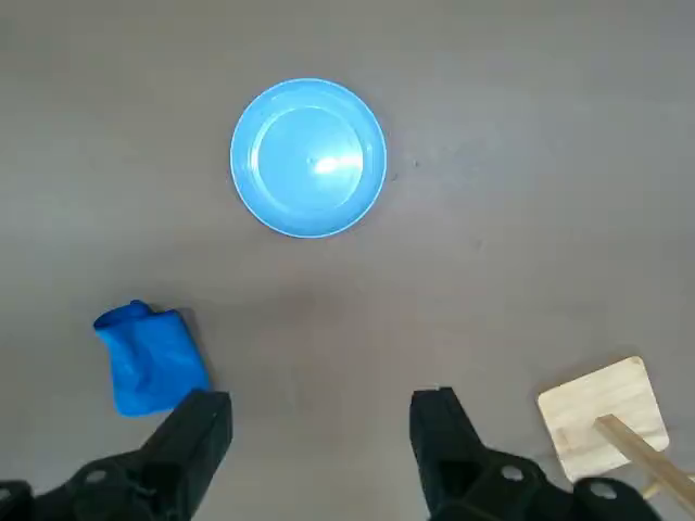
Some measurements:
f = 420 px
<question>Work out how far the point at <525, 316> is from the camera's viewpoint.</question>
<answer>23.3 in.</answer>
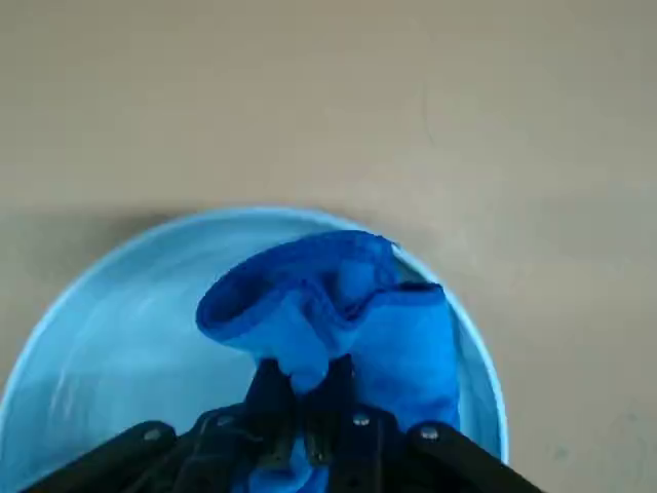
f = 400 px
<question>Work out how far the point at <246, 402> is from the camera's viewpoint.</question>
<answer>4.3 in.</answer>
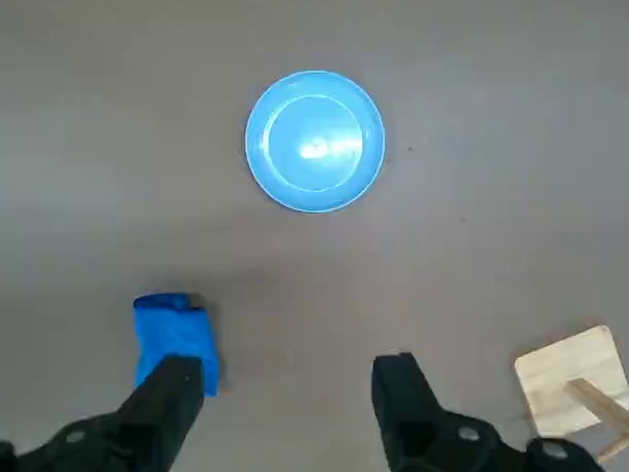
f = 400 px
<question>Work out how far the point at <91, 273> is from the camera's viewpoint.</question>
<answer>24.0 in.</answer>
